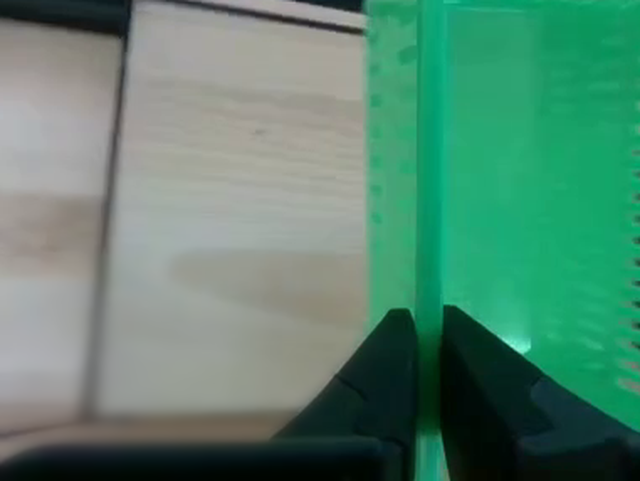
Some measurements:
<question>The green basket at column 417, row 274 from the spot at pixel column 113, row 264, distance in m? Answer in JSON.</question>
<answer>{"answer_m": 0.185}</answer>
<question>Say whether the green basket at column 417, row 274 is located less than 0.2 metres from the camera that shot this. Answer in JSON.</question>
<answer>{"answer": true}</answer>
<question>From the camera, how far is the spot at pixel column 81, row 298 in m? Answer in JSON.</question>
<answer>{"answer_m": 0.276}</answer>
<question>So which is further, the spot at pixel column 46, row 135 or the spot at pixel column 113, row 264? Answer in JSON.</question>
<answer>{"answer": "spot at pixel column 46, row 135"}</answer>
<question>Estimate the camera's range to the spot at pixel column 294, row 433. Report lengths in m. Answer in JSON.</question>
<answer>{"answer_m": 0.061}</answer>
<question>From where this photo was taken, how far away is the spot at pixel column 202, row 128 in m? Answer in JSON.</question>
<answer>{"answer_m": 0.265}</answer>
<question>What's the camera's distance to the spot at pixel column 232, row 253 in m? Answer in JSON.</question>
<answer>{"answer_m": 0.254}</answer>
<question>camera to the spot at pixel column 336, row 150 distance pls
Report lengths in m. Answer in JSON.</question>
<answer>{"answer_m": 0.279}</answer>
